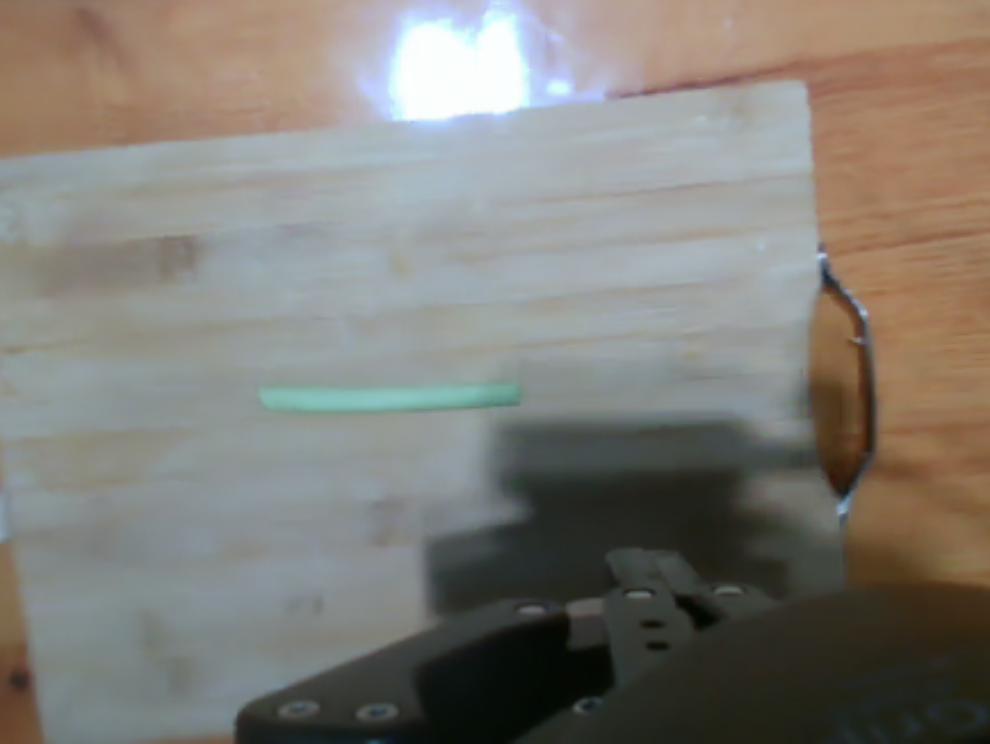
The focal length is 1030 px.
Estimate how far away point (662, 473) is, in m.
0.411
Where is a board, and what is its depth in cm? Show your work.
Location: (550, 249)
Edges: (3, 457), (806, 377)
Size in the image = sqrt((806 - 3)^2 + (457 - 377)^2) = 807 px
Physical size: about 32.2 cm
Distance from the camera = focal length * physical size / size in the image = 1030 * 32.2 / 807 = 41.1 cm
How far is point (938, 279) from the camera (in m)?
0.417
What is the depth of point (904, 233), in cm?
41.6
